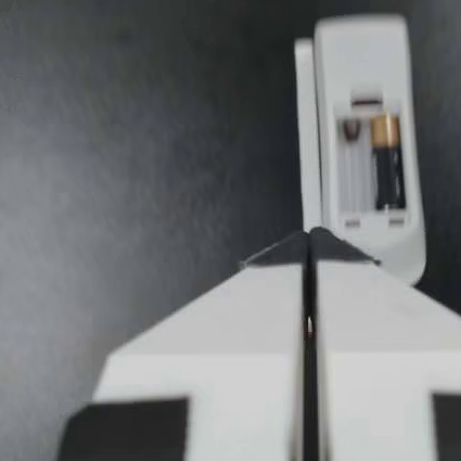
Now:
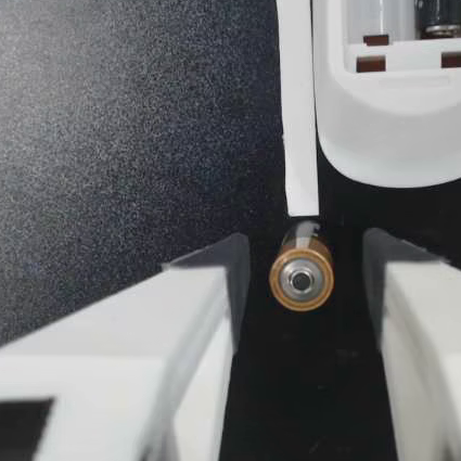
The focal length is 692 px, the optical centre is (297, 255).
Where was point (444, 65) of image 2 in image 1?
[390, 224]
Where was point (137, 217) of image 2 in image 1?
hidden
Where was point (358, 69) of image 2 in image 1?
[346, 226]
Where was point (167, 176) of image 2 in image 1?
hidden
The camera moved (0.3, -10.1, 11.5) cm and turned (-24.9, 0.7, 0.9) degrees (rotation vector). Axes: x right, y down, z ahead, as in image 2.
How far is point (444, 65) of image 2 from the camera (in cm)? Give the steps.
In image 1: (390, 224)
Lens distortion: small
With the camera's turn undone = (390, 224) rotated by (24.9, -0.7, -0.9) degrees = (389, -106)
Parallax in y = -106 - 65 = -171 px
Pixels from centre = -106 - 255 = -361 px
Depth = (focal length * move down - pixels from centre * move ahead) / parallax = (692 * (-10.1) - (-361) * 11.5) / (-171) = (-6989.2 - (-4151.5)) / (-171) = -2837.7 / (-171) = 16.6 cm
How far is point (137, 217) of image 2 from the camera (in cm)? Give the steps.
In image 1: hidden, so can't triangulate
Depth by eye: about 19.5 cm
